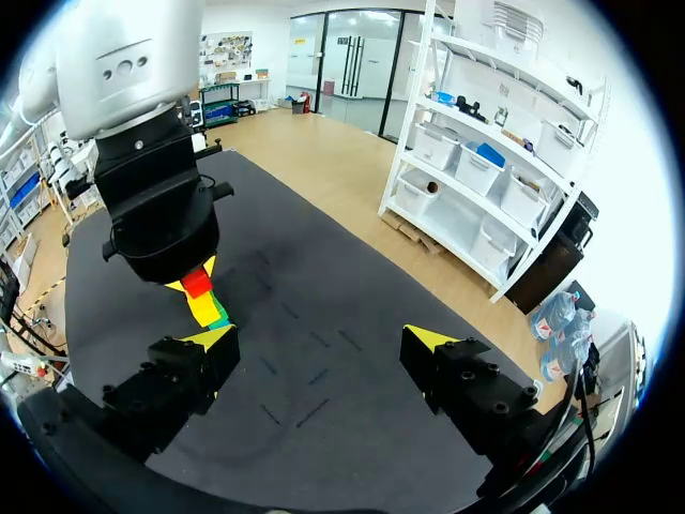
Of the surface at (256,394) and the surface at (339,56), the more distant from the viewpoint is the surface at (339,56).
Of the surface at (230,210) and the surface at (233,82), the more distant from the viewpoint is the surface at (233,82).
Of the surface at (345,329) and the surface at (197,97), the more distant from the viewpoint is the surface at (197,97).
